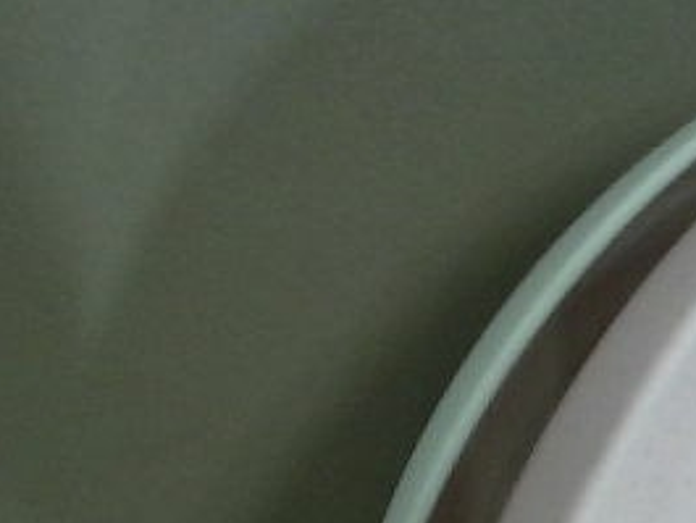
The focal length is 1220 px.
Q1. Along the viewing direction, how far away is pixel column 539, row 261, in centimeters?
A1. 17.7 cm

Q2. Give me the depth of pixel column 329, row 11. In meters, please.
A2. 0.168 m

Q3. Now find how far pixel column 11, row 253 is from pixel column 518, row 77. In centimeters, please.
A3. 7.7 cm

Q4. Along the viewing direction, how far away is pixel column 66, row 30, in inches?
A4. 6.1 in

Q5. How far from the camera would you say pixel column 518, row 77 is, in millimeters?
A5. 181 mm

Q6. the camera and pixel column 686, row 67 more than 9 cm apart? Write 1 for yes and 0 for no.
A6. 1

